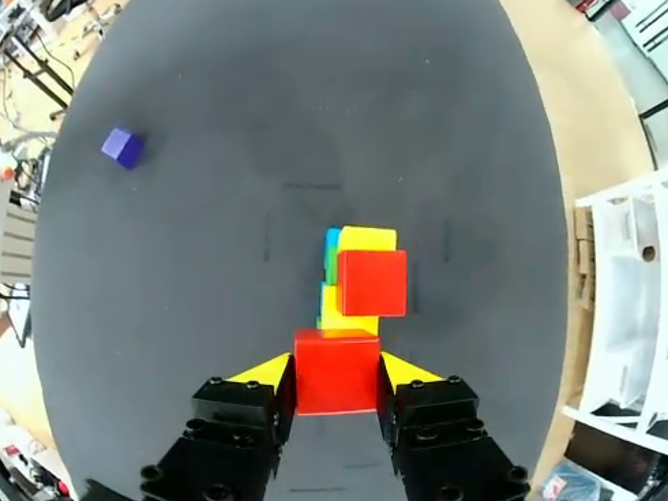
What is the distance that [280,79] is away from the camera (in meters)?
0.258

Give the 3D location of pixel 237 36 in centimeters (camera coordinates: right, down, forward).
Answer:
(-11.8, -25.6, 26.1)

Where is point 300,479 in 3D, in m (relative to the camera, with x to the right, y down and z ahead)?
(-0.036, 0.229, 0.220)

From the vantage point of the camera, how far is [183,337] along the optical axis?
228mm

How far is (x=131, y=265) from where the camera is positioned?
0.229 metres

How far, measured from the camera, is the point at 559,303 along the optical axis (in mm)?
259

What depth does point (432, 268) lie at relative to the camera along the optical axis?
252 mm

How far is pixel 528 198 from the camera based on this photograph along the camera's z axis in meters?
0.269

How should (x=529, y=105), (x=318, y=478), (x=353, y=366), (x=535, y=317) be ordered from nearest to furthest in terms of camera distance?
(x=353, y=366)
(x=318, y=478)
(x=535, y=317)
(x=529, y=105)

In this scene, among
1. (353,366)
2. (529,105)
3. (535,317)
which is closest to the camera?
(353,366)

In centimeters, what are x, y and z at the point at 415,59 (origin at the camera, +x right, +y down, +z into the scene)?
(9.3, -22.5, 27.5)

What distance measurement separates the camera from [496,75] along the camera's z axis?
0.286 meters

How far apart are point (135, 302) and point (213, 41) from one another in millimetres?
305

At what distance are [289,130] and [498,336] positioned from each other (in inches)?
11.39

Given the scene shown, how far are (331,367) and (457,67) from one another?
0.357 meters

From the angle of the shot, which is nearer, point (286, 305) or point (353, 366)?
point (353, 366)

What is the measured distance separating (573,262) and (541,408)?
47.77 inches

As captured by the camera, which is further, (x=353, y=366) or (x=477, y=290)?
(x=477, y=290)

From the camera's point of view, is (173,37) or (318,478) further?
(173,37)

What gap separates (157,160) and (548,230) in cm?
43.3

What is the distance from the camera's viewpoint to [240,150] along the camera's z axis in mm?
248

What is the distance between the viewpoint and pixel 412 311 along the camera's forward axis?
0.807 ft

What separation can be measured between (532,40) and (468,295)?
7.290 feet
